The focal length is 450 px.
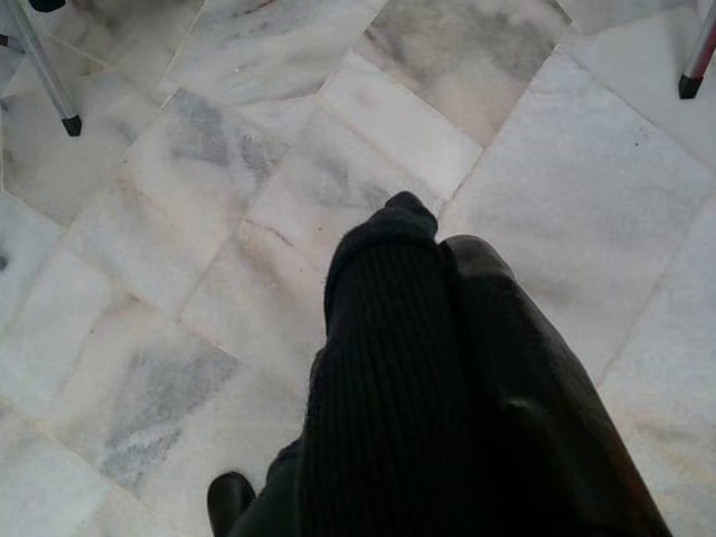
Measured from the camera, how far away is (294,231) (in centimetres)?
76.9

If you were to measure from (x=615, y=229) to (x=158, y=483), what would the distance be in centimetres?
81.5

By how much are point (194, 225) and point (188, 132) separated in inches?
7.41

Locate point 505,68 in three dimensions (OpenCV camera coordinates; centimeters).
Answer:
(26.1, -35.0, 80.8)

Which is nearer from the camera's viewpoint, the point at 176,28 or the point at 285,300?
the point at 285,300

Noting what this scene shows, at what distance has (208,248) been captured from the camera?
778 millimetres

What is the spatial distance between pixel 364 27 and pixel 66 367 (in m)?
0.81

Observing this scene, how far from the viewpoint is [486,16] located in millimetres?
841

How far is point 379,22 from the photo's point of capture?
2.829 ft

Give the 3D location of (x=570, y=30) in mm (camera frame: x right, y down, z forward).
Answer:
(381, -422, 815)

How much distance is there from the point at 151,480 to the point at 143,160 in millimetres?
551

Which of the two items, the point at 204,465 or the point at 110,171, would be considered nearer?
the point at 204,465

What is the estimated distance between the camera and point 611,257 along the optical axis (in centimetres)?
71.0

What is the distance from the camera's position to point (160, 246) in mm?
790

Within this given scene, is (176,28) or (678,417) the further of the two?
(176,28)

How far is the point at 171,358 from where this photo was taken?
737 mm

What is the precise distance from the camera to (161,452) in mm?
703

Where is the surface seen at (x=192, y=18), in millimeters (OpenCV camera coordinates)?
(-337, -502, 920)

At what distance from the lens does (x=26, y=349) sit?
30.37 inches

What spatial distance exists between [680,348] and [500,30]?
615 millimetres

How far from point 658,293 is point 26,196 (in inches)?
43.63
